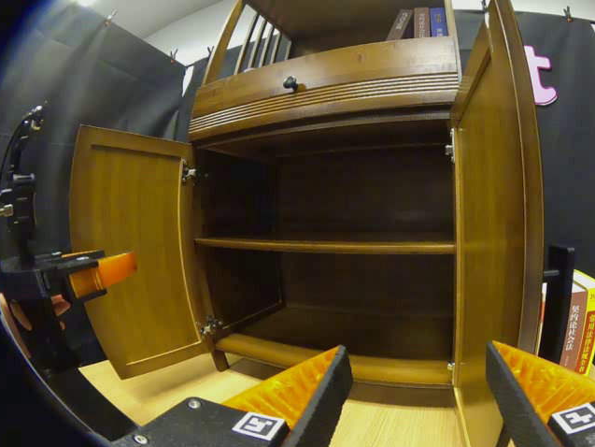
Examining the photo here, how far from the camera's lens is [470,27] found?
0.791 meters

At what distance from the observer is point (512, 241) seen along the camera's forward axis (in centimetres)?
13.7

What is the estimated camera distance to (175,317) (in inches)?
25.77

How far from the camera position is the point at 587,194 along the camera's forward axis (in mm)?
601

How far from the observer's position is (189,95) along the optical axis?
4.278 ft

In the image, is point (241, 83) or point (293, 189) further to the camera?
point (293, 189)

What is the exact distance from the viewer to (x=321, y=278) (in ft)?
3.061

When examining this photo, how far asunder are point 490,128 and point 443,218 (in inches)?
23.27

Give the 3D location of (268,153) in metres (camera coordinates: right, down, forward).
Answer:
(-0.092, -0.219, 0.839)

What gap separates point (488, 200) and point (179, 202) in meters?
0.626

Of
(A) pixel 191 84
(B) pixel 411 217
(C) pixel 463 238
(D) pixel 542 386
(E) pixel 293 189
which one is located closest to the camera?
(D) pixel 542 386

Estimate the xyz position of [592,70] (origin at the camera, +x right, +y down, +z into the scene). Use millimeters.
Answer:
(994, -661, 535)

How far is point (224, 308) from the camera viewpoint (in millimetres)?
765

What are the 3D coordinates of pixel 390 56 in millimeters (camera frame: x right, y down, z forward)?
(137, -334, 433)

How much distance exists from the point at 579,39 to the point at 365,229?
3.988 ft

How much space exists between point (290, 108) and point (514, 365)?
55.2 cm

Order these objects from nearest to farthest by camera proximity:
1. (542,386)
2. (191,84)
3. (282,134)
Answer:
(542,386)
(282,134)
(191,84)

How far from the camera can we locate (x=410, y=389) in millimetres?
549

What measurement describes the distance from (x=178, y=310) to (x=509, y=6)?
2.648 feet

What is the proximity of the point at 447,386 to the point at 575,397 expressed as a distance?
18.76 inches

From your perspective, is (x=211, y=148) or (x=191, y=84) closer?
(x=211, y=148)

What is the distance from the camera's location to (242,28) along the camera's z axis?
1325mm

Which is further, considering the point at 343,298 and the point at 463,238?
the point at 343,298
